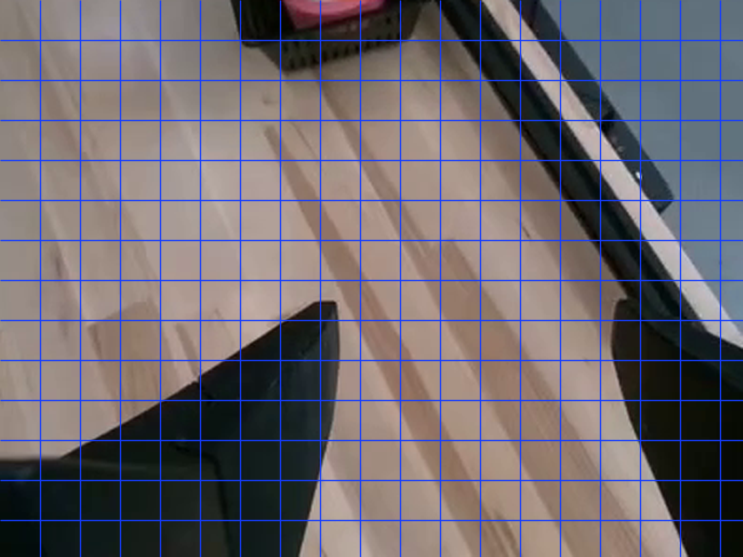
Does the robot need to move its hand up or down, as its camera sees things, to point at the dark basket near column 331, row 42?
up
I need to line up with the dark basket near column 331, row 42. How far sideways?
0.068 m to the left
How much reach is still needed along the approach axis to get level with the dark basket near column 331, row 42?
~0.281 m
